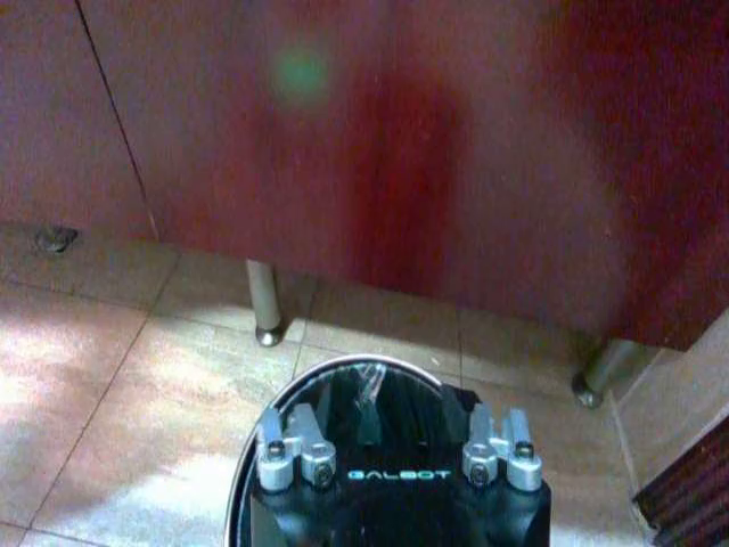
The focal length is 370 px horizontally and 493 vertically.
Question: I'd like the distance from the camera to the surface at <526, 40>. Measure in millimeters. Use a full sentence.
Answer: The surface at <526, 40> sits 336 mm from the camera.

Question: In this picture, how far from the camera is the surface at <308, 109> in millimeters? Use a full sentence.
Answer: The range from the camera to the surface at <308, 109> is 406 mm.

Question: Find the distance between the surface at <185, 454> and the surface at <308, 109>. Measure in millimeters. Use a full sentence.
Answer: The distance from the surface at <185, 454> to the surface at <308, 109> is 463 mm.

Question: Report the depth value at the surface at <231, 459>. Measure in millimeters. Use a full sentence.
Answer: From the viewpoint of this photo, the surface at <231, 459> is 599 mm away.

Question: Now find how far the surface at <235, 97> is from the surface at <526, 40>. Measure in millimeters. Use a full sentence.
Answer: The distance from the surface at <526, 40> to the surface at <235, 97> is 302 mm.

